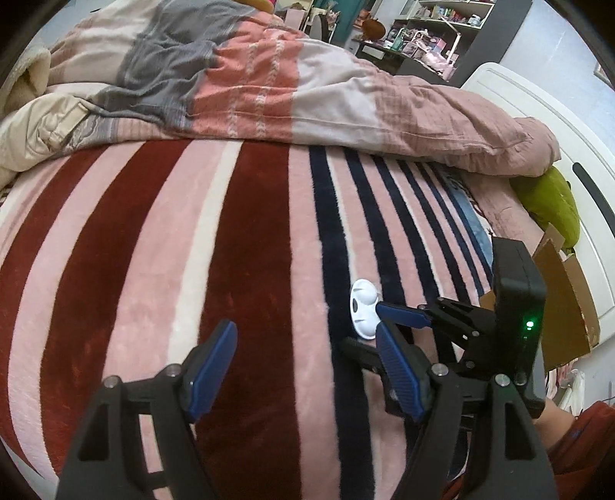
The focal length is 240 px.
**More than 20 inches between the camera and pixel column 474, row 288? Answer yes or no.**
No

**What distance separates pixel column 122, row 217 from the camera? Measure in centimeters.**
18.1 centimeters

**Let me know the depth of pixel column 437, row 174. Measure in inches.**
20.4 inches

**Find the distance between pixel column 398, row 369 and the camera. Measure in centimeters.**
8.4 centimeters

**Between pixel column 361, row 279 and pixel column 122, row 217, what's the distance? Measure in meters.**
0.257 meters

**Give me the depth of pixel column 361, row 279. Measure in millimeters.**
239 millimeters

